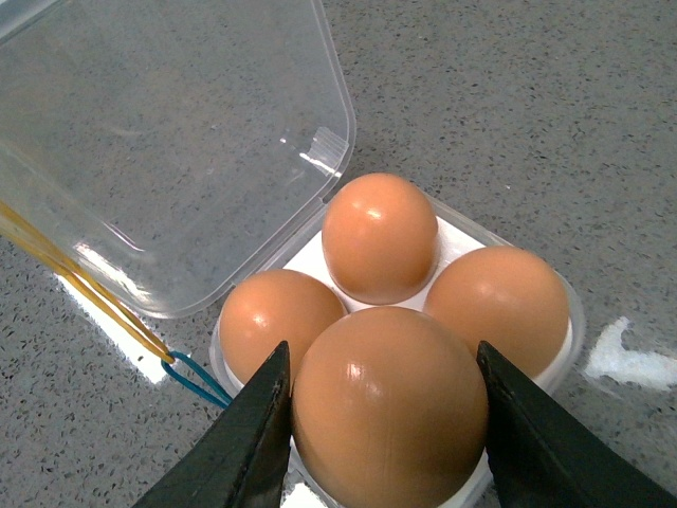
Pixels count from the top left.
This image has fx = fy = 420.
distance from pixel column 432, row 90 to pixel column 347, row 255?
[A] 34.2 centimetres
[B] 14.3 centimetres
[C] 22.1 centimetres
[B]
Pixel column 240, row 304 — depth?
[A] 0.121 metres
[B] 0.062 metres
[A]
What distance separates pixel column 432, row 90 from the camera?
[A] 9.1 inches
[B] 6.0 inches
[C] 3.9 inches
[A]
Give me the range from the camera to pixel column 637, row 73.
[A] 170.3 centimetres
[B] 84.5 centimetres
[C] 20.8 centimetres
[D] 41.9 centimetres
[C]
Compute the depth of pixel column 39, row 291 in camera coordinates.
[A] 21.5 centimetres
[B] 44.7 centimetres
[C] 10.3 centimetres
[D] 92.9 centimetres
[A]
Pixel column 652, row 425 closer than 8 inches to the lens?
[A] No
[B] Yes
[B]
